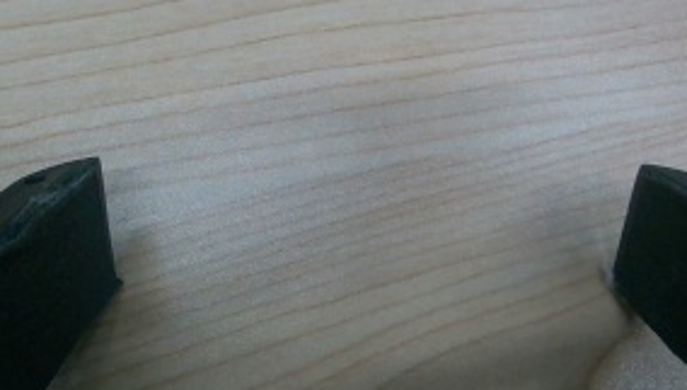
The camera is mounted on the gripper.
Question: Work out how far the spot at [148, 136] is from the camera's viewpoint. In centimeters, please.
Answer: 13.2 cm

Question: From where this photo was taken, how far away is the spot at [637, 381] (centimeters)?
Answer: 12.8 cm

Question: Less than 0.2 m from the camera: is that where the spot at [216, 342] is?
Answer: Yep

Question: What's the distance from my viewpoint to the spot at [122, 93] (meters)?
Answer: 0.134 m

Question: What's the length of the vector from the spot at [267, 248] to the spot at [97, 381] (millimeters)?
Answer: 47 mm

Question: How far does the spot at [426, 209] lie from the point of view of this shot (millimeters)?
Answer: 134 mm

